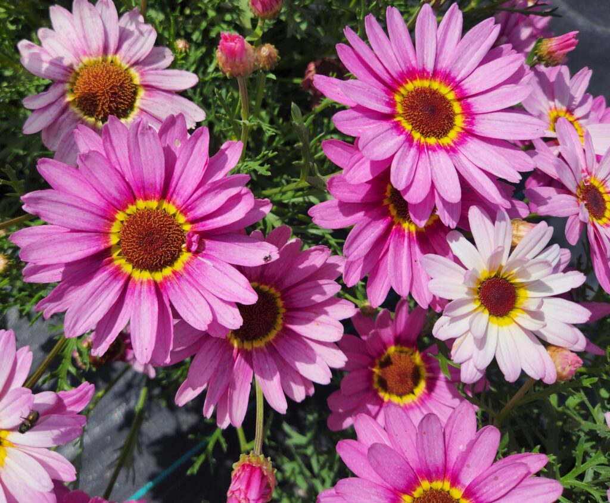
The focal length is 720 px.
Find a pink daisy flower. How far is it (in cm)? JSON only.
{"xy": [143, 236], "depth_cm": 19.1}
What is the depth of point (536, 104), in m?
0.236
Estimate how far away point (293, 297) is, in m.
0.208
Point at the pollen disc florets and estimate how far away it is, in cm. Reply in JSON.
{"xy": [104, 90], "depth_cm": 21.1}
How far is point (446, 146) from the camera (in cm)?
19.8
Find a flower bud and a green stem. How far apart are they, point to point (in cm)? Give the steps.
Flower bud: pixel (235, 55), depth ≈ 18.9 cm
Green stem: pixel (128, 440), depth ≈ 23.7 cm
Gap in the image plane ≈ 12.0 cm
Depth gap = 23.7 - 18.9 = 4.8 cm
Straight-line distance = √(gap in the image plane² + depth gap²) = √(12.0² + 4.8²) = 12.9 cm
